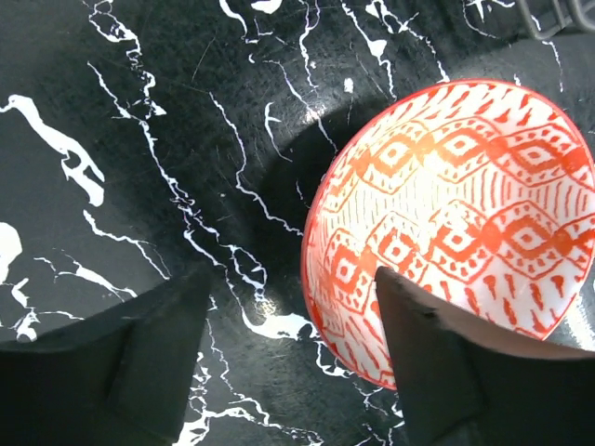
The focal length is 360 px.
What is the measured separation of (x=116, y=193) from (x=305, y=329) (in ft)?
0.370

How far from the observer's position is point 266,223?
0.568 feet

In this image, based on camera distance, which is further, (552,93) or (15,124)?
(552,93)

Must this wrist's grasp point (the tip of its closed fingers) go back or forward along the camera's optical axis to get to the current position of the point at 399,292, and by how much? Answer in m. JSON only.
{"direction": "back", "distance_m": 0.028}

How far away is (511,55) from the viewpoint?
0.173 m

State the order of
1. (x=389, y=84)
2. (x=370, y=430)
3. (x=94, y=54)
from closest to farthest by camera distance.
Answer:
(x=94, y=54)
(x=389, y=84)
(x=370, y=430)

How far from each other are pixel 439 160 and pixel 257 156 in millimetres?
82

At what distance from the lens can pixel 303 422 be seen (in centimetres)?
20.5

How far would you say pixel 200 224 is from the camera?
0.168m

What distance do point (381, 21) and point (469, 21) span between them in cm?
4.3

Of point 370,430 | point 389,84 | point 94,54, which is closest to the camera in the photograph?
point 94,54

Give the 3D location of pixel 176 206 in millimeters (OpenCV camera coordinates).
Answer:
(-56, -9, 164)

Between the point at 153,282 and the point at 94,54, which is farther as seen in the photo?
the point at 153,282

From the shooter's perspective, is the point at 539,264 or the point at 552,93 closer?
the point at 539,264

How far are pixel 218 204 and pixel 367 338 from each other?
88 mm

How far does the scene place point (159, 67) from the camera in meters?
0.149

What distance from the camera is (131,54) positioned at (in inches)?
5.77

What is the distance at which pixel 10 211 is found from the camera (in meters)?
0.153

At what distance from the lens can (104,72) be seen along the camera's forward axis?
147 mm

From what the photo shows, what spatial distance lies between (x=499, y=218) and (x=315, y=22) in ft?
0.395

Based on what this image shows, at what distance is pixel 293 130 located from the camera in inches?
6.48

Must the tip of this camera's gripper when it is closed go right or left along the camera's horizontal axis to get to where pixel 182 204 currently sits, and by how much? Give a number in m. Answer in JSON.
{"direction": "left", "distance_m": 0.051}

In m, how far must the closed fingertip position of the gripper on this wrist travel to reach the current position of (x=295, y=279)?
0.034

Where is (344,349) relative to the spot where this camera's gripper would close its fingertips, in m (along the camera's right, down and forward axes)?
(0.019, 0.027, -0.015)

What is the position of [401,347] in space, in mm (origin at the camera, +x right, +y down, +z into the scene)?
(33, 39, 118)

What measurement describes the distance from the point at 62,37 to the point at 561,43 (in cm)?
22.5

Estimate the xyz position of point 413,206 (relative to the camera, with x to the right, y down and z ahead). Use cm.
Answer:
(5.5, -0.9, 17.5)
